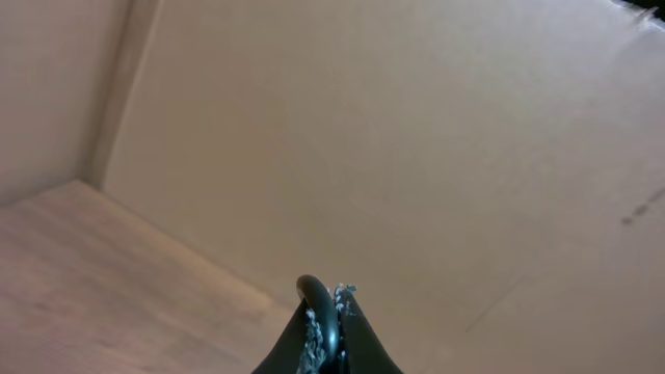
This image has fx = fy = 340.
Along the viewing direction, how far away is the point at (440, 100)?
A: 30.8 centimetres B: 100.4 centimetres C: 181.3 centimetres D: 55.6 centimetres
D
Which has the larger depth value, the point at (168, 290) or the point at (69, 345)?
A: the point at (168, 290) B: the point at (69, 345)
A
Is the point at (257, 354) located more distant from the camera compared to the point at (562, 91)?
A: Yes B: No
A
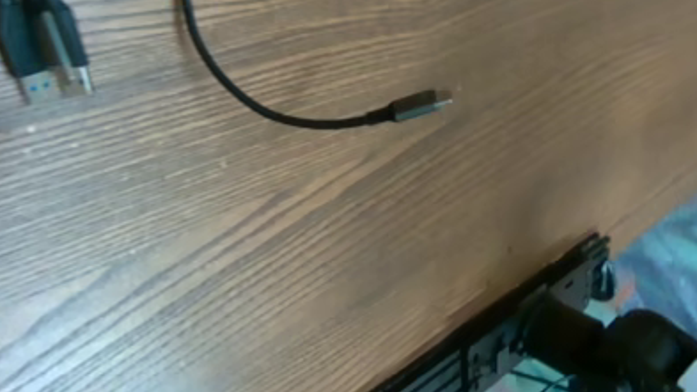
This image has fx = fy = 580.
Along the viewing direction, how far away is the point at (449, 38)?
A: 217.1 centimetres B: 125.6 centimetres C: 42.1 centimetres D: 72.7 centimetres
C
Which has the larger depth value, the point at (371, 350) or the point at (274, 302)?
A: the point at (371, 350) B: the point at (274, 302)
A
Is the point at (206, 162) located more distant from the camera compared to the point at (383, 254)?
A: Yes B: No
B
